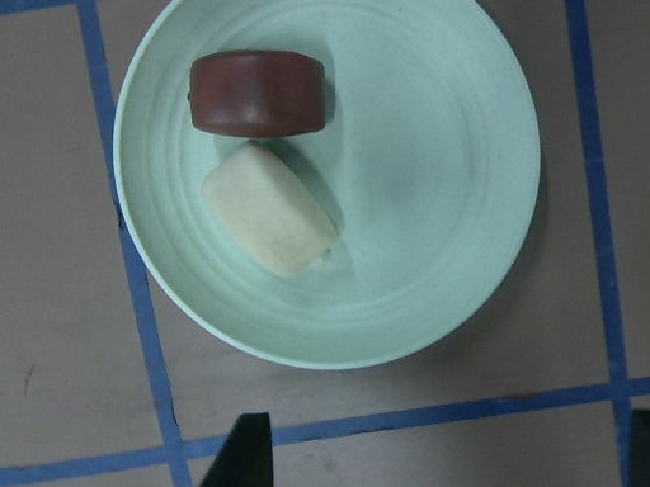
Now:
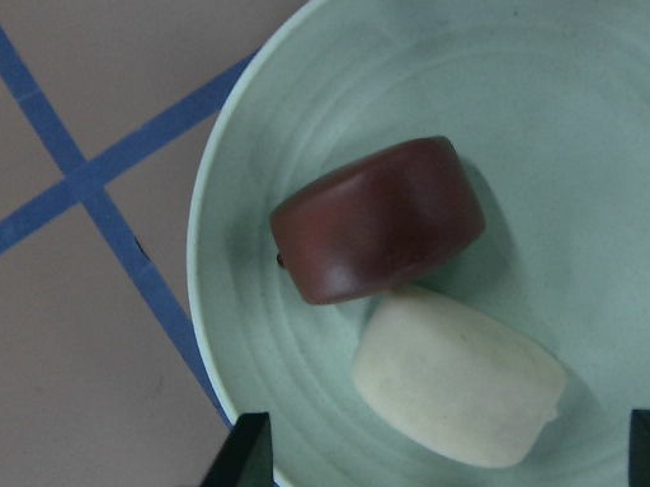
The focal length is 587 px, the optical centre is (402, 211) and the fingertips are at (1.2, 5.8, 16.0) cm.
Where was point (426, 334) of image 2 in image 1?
[255, 168]
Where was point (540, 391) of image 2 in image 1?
[308, 231]
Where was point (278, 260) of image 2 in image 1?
[188, 95]
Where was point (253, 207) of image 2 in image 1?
[186, 55]
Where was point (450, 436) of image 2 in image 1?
[242, 232]
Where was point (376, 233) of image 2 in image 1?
[250, 97]
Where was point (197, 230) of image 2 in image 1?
[143, 52]
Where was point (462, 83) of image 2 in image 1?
[352, 37]
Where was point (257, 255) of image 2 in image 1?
[176, 87]
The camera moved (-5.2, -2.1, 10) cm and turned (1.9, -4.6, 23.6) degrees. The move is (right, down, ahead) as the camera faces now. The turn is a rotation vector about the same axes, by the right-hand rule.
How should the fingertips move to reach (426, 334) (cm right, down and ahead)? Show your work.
Match in image 1: (255, 168)
Lens distortion: small
With the camera's turn undone = (255, 168) rotated by (-1.9, 4.6, -23.6) degrees = (302, 239)
Disparity in x = 302 - 426 = -124 px
Pixels from centre = 302 - 402 = -100 px
Depth = (focal length × move right - pixels from centre × move ahead) / disparity = (587 × (-5.2) - (-100) × 10) / (-124) = (-3052.4 - (-1000)) / (-124) = -2052.4 / (-124) = 16.6 cm
Right of the camera = (x - centre x) × depth / focal length = (426 - 402) × 16.6 / 587 = 0.7 cm
Down from the camera = (y - centre y) × depth / focal length = (334 - 211) × 16.6 / 587 = 3.5 cm
Offset = (right, down, depth) - fingertips = (0.7, 3.5, 16.6) - (1.2, 5.8, 16.0) = (-0.5, -2.3, 0.6) cm
Would closing now pinch that exact spot? no
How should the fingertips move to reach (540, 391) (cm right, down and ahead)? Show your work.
Match in image 1: (308, 231)
Lens distortion: small
With the camera's turn undone = (308, 231) rotated by (-1.9, 4.6, -23.6) degrees = (374, 276)
Disparity in x = 374 - 540 = -166 px
Pixels from centre = 374 - 402 = -28 px
Depth = (focal length × move right - pixels from centre × move ahead) / disparity = (587 × (-5.2) - (-28) × 10) / (-166) = (-3052.4 - (-280)) / (-166) = -2772.4 / (-166) = 16.7 cm
Right of the camera = (x - centre x) × depth / focal length = (540 - 402) × 16.7 / 587 = 3.9 cm
Down from the camera = (y - centre y) × depth / focal length = (391 - 211) × 16.7 / 587 = 5.1 cm
Offset = (right, down, depth) - fingertips = (3.9, 5.1, 16.7) - (1.2, 5.8, 16.0) = (2.7, -0.7, 0.7) cm
Would closing now pinch that exact spot? maybe
